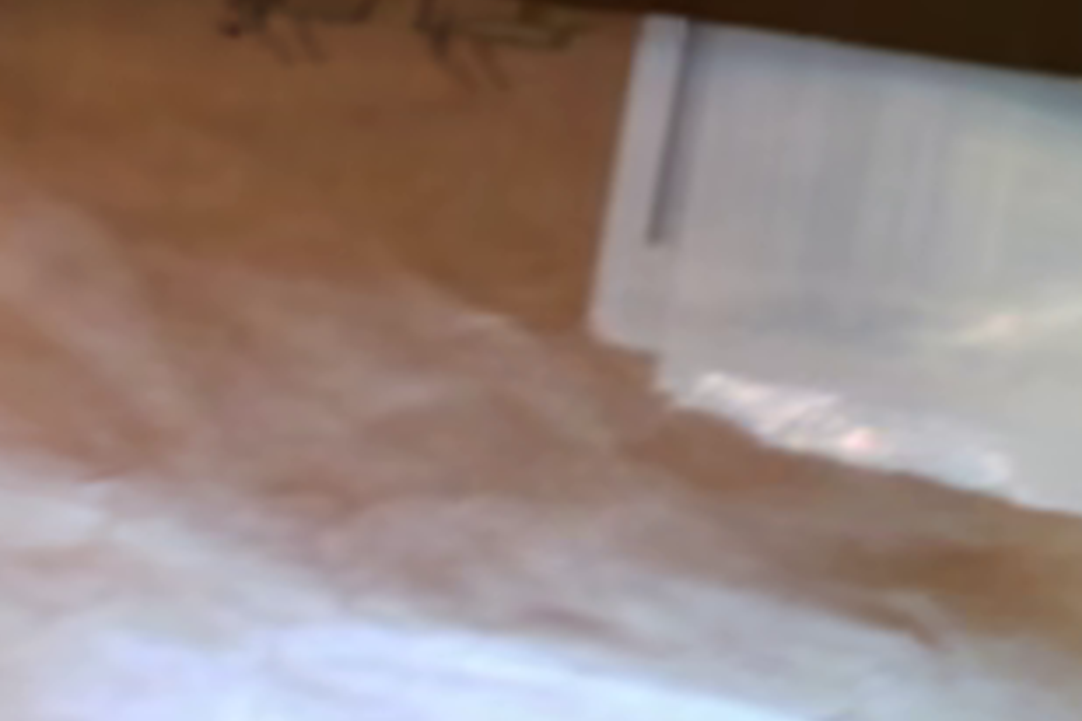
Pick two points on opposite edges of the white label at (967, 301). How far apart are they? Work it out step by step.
Actual size ≈ 4.5 cm
Edge pixels: (945, 481), (997, 71)
Apparent size = √((997 − 945)² + (481 − 71)²) = 413 px
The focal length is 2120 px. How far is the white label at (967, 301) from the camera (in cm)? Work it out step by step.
Distance from the camera = focal length × actual size / apparent size = 2120 × 4.5 / 413 = 23.1 cm
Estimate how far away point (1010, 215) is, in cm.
22.6
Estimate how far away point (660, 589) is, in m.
0.25
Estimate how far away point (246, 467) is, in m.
0.26
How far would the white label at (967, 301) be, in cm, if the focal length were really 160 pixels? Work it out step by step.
Distance from the camera = focal length × actual size / apparent size = 160 × 4.5 / 413 = 1.7 cm
